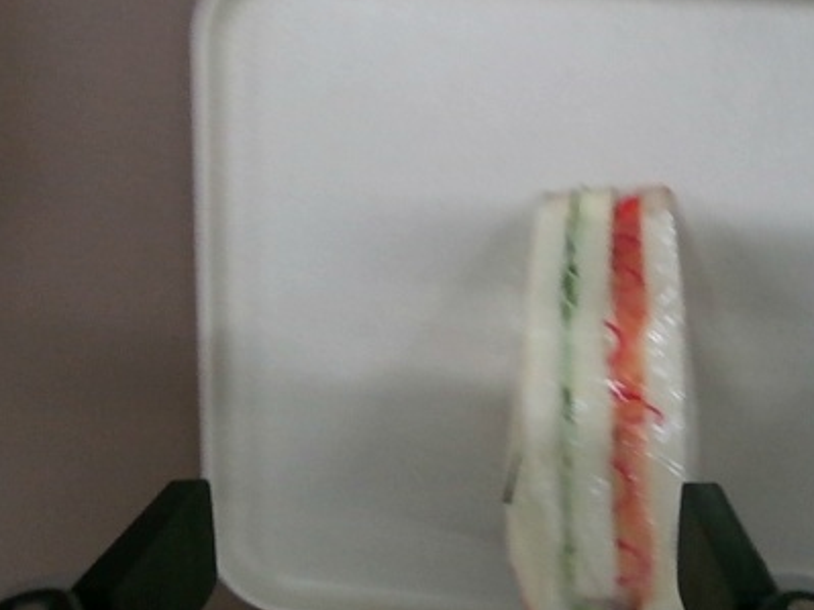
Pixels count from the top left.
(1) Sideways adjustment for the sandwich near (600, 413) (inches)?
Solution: 1.6 inches to the right
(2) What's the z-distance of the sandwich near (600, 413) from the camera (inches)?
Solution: ~9.4 inches
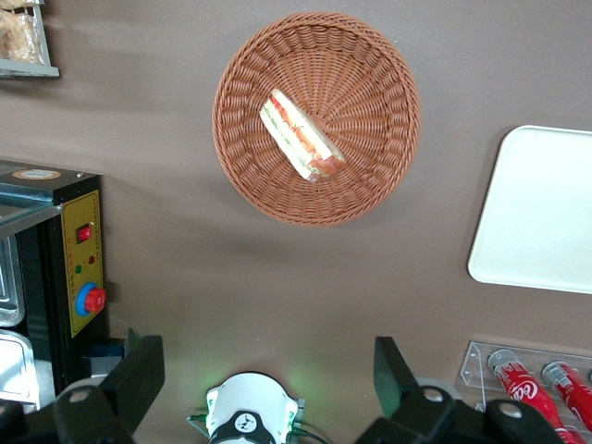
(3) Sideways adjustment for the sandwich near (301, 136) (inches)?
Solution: 0.7 inches to the right
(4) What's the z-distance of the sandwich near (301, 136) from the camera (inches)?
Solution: ~18.5 inches
